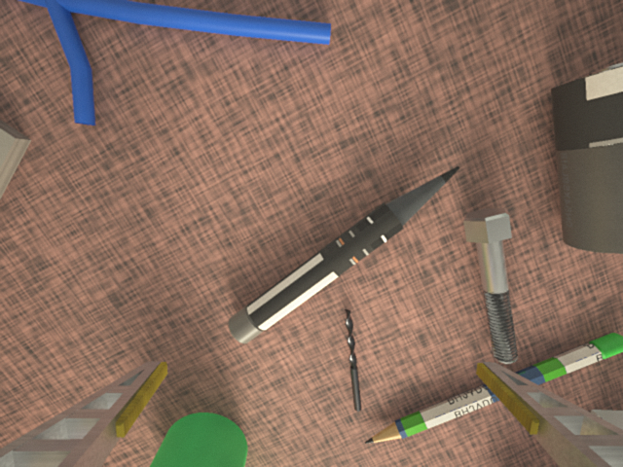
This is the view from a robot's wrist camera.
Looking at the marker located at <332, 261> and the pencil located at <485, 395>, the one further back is the pencil.
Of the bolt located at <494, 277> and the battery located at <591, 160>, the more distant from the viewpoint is the bolt.
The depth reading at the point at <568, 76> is 0.119 meters.
